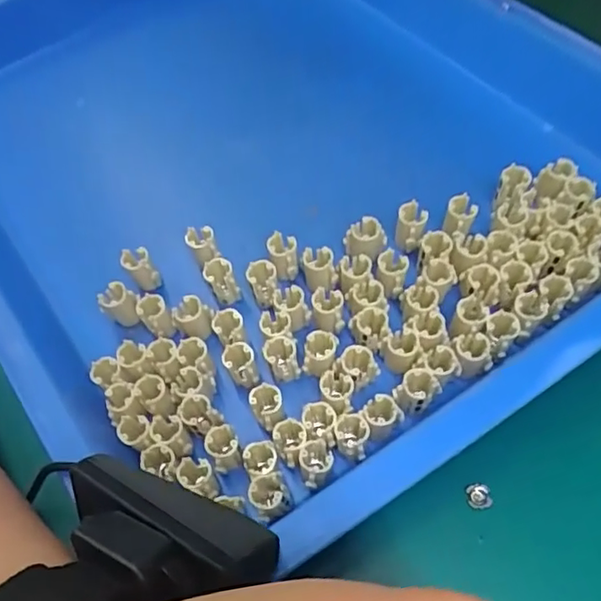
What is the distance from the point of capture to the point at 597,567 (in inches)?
8.80

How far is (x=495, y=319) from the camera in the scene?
0.266 meters

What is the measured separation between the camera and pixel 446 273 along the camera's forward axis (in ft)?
0.914

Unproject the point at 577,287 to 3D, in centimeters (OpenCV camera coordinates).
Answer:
(12.4, -0.3, 27.5)

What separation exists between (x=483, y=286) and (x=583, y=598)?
13.5cm

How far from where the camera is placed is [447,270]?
0.278 metres

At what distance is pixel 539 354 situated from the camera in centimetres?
23.8

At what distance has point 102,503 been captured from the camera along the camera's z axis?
0.591ft

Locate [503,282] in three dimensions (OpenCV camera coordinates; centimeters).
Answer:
(9.1, -0.5, 27.6)

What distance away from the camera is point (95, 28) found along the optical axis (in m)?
0.457

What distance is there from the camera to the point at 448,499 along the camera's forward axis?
0.242 meters

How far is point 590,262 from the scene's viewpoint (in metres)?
0.280

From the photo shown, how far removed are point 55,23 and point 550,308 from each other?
398 millimetres

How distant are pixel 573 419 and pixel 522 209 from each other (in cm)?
10.1

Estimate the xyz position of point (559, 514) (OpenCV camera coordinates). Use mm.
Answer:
(105, 89, 236)
